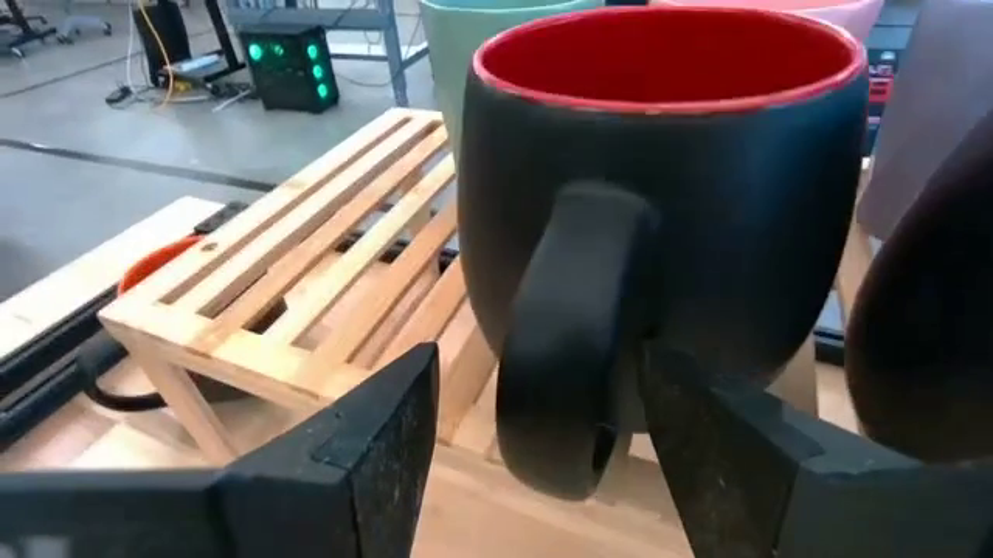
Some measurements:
Would cropping away the left half of this picture keep the part of the wooden rack @ 295,265 in view? no
To centre the dark red mug @ 669,233 in the photo, should the camera be panned right or left? right
Is it true that the dark red mug @ 669,233 is anywhere but the right half of the image? no
